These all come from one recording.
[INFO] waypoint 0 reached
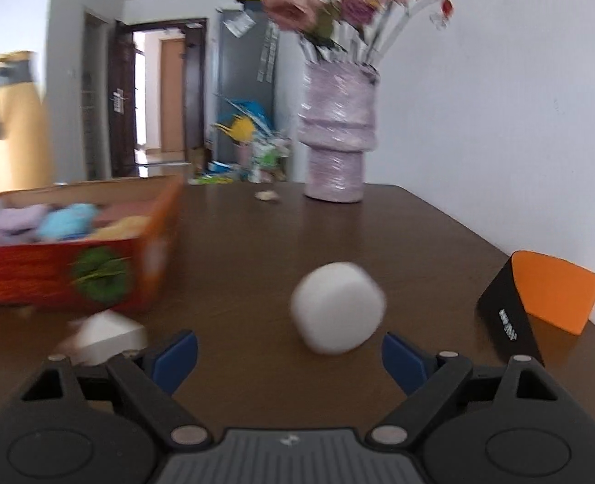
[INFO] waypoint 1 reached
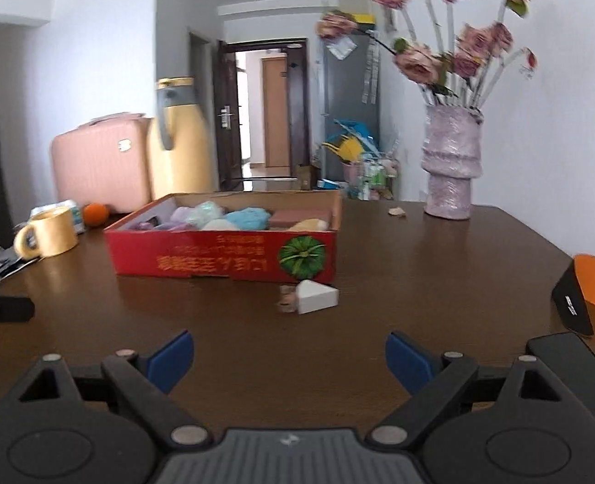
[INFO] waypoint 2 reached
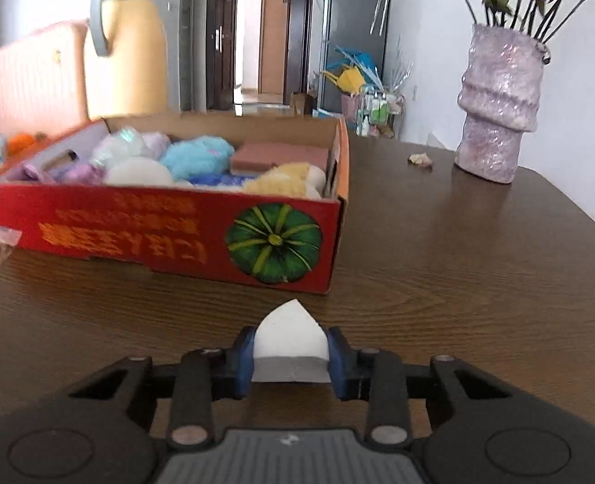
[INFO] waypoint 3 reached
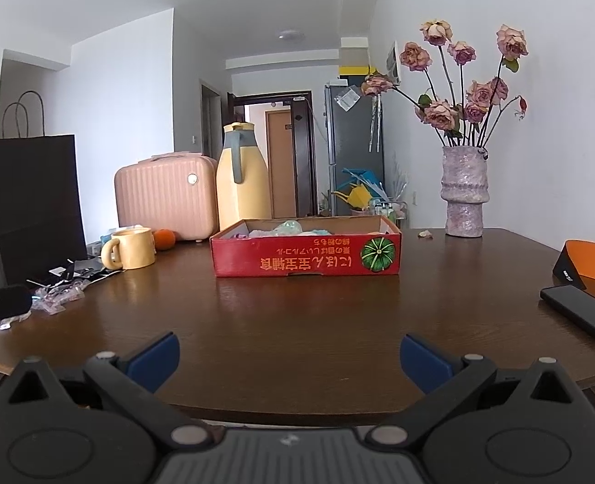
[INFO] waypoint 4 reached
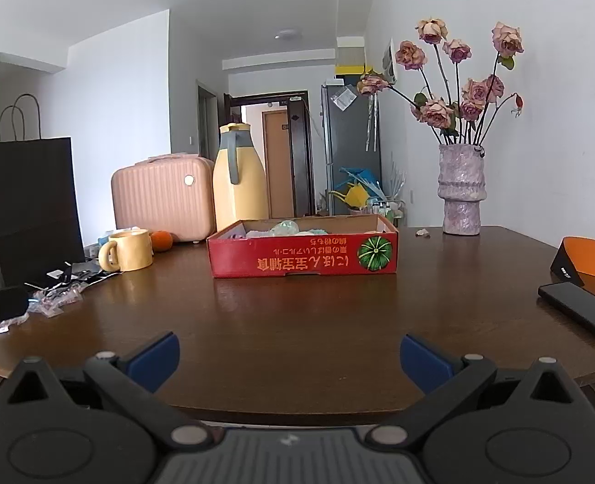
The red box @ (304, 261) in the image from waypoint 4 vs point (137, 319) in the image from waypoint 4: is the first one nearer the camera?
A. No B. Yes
A.
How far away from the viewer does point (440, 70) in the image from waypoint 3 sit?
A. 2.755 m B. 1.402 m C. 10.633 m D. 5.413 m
B.
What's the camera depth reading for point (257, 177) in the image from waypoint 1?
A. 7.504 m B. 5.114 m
B.
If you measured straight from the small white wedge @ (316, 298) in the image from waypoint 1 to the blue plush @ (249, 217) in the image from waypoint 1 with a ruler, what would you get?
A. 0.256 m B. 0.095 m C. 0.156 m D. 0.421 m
A.
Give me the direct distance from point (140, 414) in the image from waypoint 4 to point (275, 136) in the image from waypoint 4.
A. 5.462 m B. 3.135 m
A.
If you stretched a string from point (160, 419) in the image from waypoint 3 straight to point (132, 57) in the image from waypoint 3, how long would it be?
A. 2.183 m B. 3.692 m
B.
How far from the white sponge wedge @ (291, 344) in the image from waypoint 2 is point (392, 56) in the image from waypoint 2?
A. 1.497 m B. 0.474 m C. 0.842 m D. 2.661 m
D.
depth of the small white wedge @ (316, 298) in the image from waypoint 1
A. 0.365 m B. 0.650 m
A.
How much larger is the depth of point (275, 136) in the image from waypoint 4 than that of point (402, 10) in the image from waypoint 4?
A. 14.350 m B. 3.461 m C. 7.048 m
B.
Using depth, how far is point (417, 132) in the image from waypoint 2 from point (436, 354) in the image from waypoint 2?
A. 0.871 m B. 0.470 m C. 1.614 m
C.
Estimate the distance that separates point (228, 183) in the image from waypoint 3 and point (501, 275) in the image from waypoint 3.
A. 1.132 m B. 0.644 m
B.
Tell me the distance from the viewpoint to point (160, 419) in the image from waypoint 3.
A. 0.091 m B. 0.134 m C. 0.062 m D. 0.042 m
C.
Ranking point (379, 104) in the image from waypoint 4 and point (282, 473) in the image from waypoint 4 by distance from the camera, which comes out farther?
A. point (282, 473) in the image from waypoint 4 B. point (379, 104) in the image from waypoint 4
B.
